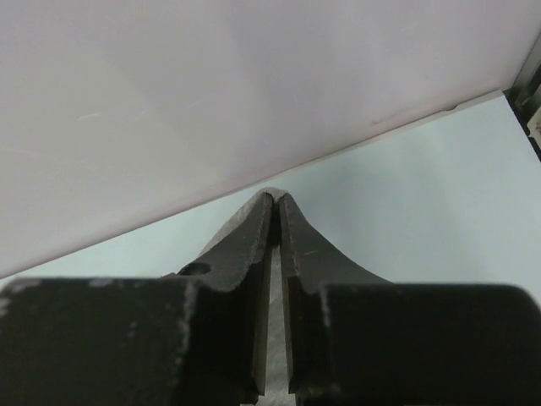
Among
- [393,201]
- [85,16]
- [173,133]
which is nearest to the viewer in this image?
[85,16]

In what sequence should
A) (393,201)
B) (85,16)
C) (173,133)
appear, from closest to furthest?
(85,16)
(173,133)
(393,201)

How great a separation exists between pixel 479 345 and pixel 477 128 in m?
0.241

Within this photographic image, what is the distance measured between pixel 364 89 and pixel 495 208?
133mm

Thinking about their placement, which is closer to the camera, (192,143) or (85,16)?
(85,16)

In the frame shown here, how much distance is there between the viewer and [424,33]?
15.5cm

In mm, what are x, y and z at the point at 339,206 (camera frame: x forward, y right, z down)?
(253, 53, 3)

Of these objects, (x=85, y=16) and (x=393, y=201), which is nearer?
(x=85, y=16)

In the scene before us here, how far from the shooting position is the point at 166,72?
5.57 inches

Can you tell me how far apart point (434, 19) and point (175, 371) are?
0.593 ft

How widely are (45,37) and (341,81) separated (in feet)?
0.438

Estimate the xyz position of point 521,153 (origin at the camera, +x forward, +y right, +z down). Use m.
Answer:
(0.216, 0.174, -0.034)

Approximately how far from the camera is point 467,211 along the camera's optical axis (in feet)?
0.741

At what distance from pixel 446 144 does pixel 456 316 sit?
0.763 feet

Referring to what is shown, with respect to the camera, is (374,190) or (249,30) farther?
(374,190)

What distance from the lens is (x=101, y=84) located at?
13.8cm

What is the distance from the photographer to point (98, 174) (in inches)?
7.49

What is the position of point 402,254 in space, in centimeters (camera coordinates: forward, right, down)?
(23.3, 9.6, 3.8)

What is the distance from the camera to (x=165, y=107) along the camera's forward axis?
15.8cm

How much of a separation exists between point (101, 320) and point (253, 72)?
5.55 inches

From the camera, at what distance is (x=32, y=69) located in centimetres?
12.6

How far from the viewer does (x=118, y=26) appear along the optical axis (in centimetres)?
12.0

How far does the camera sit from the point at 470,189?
0.228 meters
